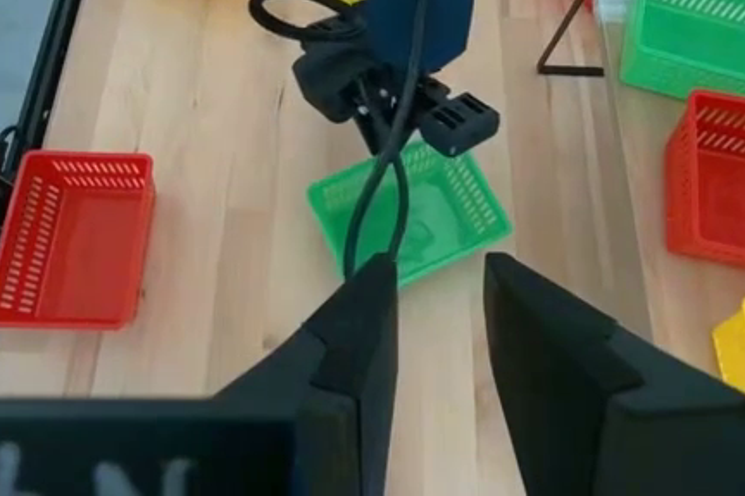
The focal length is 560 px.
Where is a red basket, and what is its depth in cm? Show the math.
Pixel: (73, 245)
Opposite edges: (3, 230), (144, 253)
Apparent size = sqrt((144 - 3)^2 + (253 - 230)^2) = 143 px
True size: about 11.8 cm
Distance from the camera = focal length * true size / apparent size = 560 * 11.8 / 143 = 46.2 cm
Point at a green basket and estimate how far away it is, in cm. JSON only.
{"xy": [735, 21], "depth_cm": 49.2}
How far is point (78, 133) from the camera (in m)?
0.556
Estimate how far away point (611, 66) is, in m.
0.456
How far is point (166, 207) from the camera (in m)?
0.533
